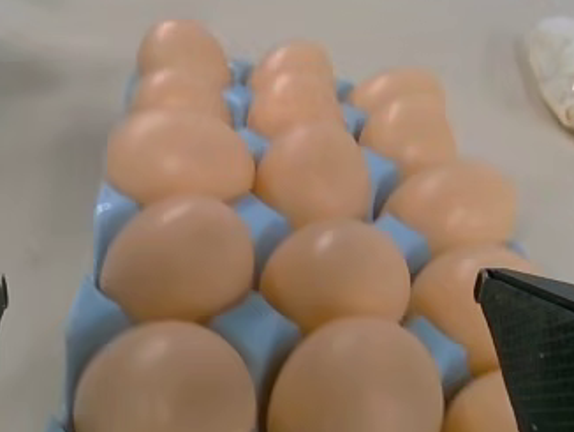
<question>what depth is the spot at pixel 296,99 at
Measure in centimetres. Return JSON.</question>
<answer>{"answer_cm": 26.4}</answer>
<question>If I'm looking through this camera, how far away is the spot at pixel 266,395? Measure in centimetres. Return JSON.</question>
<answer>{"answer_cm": 16.2}</answer>
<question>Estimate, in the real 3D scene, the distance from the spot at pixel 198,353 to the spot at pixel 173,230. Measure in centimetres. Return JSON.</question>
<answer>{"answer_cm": 3.8}</answer>
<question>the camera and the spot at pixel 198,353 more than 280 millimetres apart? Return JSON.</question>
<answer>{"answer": false}</answer>
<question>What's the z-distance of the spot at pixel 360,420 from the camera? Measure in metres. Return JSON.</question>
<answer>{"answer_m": 0.146}</answer>
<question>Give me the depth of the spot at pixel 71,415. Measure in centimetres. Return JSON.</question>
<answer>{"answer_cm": 14.6}</answer>
